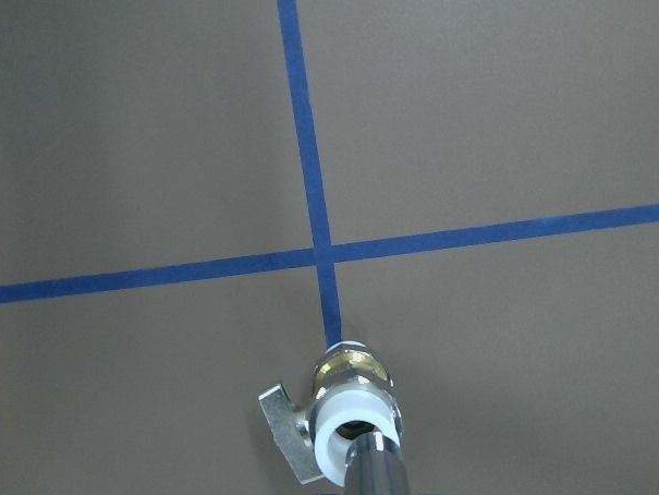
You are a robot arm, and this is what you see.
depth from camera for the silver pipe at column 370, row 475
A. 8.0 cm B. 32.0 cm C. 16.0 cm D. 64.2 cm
C. 16.0 cm
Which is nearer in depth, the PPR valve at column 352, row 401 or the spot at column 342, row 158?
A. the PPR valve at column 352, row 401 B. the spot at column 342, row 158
A. the PPR valve at column 352, row 401
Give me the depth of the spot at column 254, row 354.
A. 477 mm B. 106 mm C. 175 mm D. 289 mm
D. 289 mm
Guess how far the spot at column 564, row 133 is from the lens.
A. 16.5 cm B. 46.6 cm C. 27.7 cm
C. 27.7 cm
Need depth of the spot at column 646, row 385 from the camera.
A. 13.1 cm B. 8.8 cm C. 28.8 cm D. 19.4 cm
C. 28.8 cm
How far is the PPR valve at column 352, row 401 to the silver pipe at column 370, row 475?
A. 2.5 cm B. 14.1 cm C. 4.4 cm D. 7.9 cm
C. 4.4 cm
